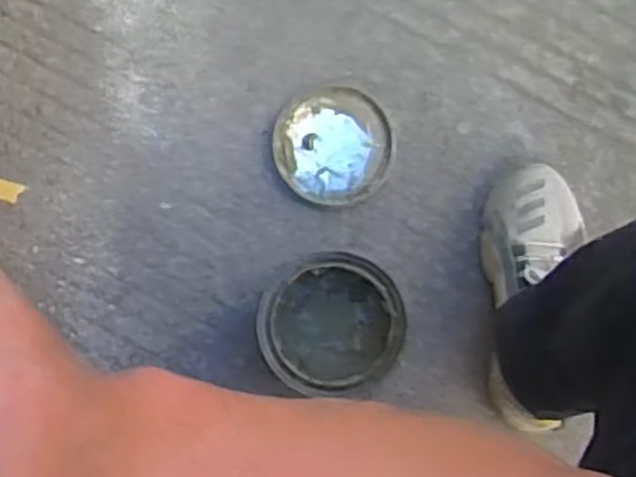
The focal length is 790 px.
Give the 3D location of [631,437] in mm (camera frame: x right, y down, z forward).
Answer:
(165, 106, 426)

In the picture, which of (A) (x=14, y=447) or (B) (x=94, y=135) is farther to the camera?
(B) (x=94, y=135)

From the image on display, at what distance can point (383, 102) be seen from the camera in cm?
82.9

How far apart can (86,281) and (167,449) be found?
0.603m

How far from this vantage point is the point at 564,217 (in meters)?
0.786

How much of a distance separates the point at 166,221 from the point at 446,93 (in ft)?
1.005

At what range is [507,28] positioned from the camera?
32.42 inches

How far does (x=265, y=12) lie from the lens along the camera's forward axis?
32.86 inches

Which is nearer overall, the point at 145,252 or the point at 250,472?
the point at 250,472

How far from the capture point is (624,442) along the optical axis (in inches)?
16.94

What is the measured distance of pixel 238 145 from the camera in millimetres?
808

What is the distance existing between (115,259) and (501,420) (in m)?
0.421

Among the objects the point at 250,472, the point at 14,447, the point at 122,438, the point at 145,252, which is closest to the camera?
the point at 14,447

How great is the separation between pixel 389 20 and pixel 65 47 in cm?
32.7

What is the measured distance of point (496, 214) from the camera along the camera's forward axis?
78.6 centimetres

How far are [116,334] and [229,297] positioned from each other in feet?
0.402

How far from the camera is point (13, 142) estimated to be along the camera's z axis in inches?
32.38

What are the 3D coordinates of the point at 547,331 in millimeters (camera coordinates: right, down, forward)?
(180, 76, 640)

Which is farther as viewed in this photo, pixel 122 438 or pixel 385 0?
pixel 385 0

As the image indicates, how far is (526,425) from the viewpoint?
2.582ft

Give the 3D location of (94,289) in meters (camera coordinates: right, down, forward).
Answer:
(-0.227, 0.052, 0.789)

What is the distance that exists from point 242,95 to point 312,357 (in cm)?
27.4

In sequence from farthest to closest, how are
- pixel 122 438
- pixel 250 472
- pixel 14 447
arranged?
pixel 250 472 > pixel 122 438 > pixel 14 447
